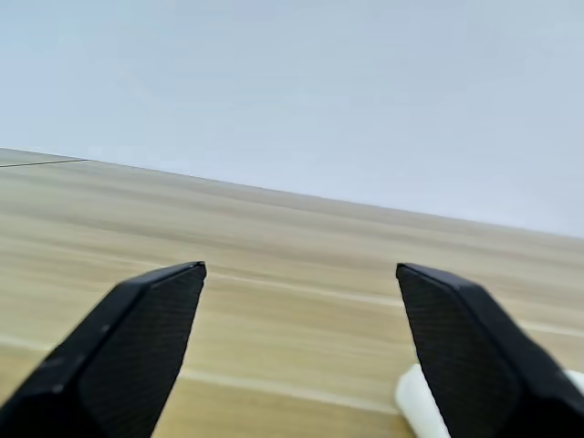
[request] Compute the depth of point x=370, y=222 in camera coordinates.
[reply] 515 millimetres
[request] What's the depth of point x=101, y=415 in this frame?
[reply] 51 millimetres
[request] Using depth, how far is point x=166, y=67 from point x=101, y=415?
[reply] 573 millimetres
[request] Is it point x=102, y=283 or point x=467, y=48 that's farther from the camera?
[reply] Point x=467, y=48
[request] Point x=186, y=165: how much farther than point x=323, y=46?
[reply] 85 millimetres
[request] Tell me the distance between the camera and point x=166, y=67.
[reply] 481 millimetres
